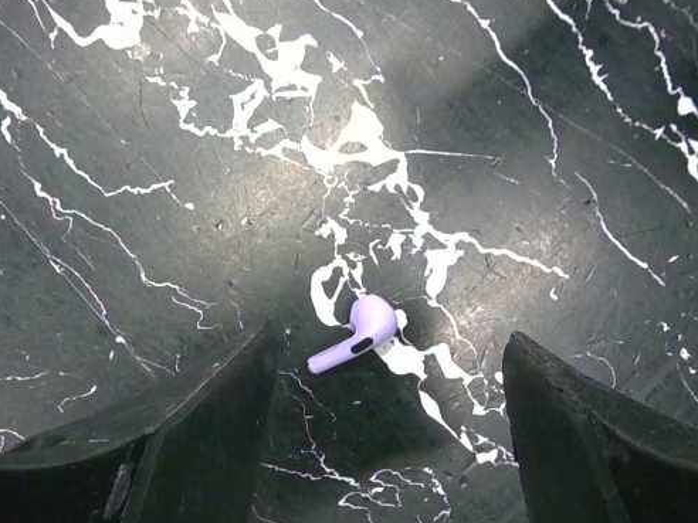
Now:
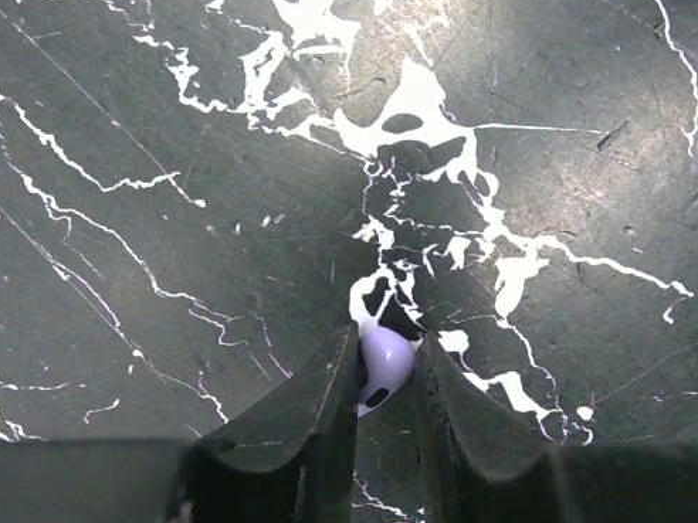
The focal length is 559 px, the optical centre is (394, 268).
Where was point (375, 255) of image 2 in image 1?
[332, 249]
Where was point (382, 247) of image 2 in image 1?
[337, 242]
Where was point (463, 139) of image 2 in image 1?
[397, 160]
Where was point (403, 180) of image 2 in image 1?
[353, 190]
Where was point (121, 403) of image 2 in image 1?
[98, 389]
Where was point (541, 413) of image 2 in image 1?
[467, 379]
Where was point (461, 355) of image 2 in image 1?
[401, 330]
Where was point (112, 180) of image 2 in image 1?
[115, 187]
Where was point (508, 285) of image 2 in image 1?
[435, 271]
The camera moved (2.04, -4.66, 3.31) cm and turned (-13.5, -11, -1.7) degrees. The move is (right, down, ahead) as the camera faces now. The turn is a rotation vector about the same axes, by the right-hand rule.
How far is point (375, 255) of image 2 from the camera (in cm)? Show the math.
Match in image 1: (332, 249)
Lens distortion: small
Corrected for the turn = (332, 249) rotated by (13.5, 11, 1.7) degrees = (443, 113)
Disparity in y = 113 − 255 = -142 px
Pixels from centre = 113 − 268 = -155 px
Depth = (focal length × move down − pixels from centre × move ahead) ÷ disparity = (559 × (-4.66) − (-155) × 3.31) ÷ (-142) = (-2604.94 − (-513.05)) ÷ (-142) = -2091.89 ÷ (-142) = 14.7 cm
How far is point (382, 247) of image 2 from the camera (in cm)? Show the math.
Match in image 1: (337, 242)
Lens distortion: small
Corrected for the turn = (337, 242) rotated by (13.5, 11, 1.7) degrees = (448, 106)
Disparity in y = 106 − 247 = -141 px
Pixels from centre = 106 − 268 = -162 px
Depth = (focal length × move down − pixels from centre × move ahead) ÷ disparity = (559 × (-4.66) − (-162) × 3.31) ÷ (-141) = (-2604.94 − (-536.22)) ÷ (-141) = -2068.72 ÷ (-141) = 14.7 cm
